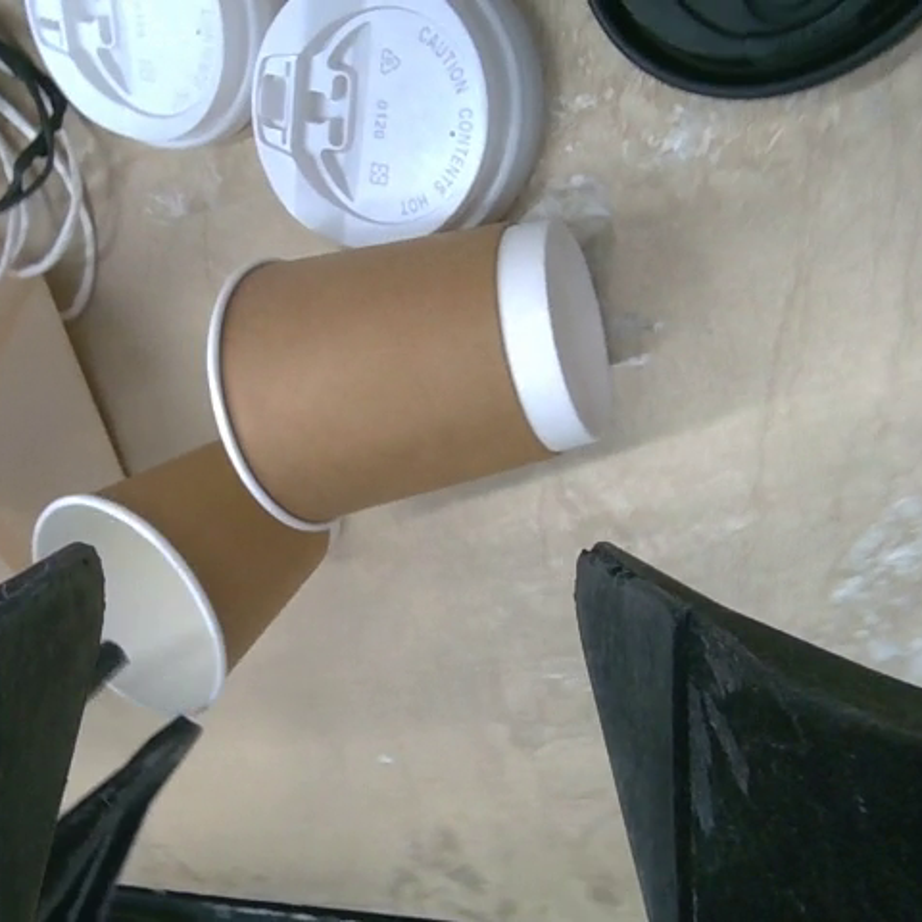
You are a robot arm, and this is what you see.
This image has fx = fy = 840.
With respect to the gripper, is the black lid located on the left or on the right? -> Right.
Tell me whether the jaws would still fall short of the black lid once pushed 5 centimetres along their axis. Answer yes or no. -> Yes.
